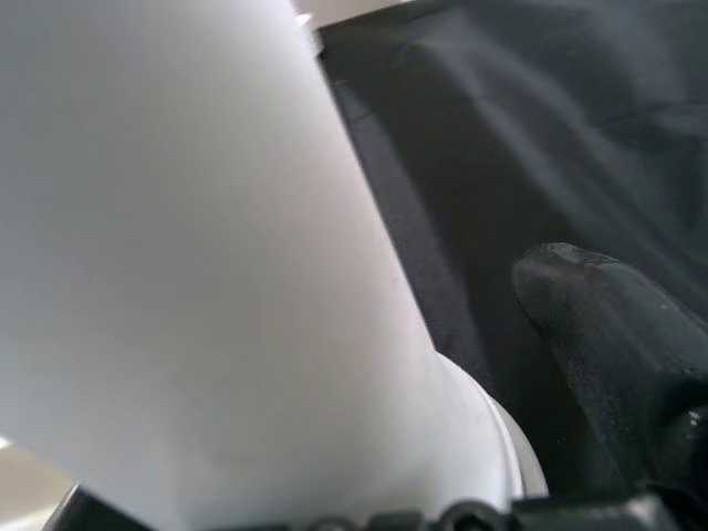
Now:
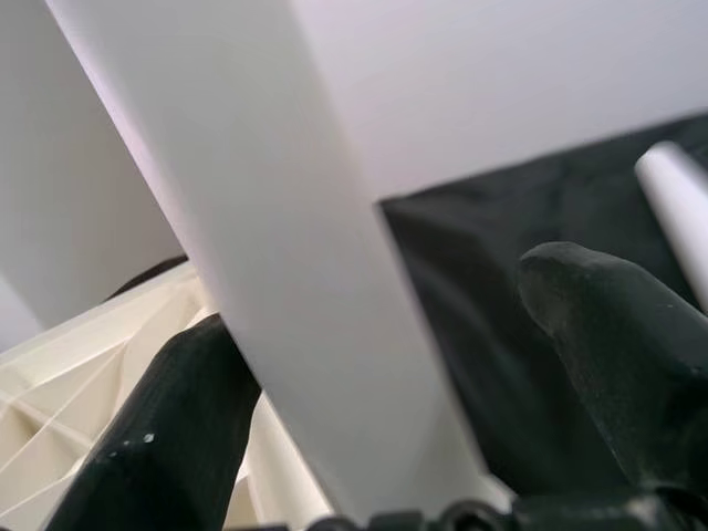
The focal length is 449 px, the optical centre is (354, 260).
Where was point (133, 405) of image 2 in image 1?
on the gripper
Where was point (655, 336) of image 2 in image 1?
on the gripper
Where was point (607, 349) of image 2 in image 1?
on the gripper
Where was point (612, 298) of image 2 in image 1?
on the gripper
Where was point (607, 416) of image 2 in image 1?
on the gripper
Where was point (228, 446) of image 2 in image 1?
on the gripper
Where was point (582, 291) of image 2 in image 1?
on the gripper
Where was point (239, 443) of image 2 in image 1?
on the gripper
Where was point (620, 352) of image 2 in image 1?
on the gripper
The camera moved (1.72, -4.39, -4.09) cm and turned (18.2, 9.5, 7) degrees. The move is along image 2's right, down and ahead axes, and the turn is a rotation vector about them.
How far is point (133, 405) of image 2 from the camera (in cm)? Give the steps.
Match in image 1: it moves with the camera, so can't triangulate
Depth by eye: about 6.5 cm
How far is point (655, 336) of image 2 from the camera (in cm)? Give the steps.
Match in image 1: it moves with the camera, so can't triangulate
Depth by eye: about 6.1 cm
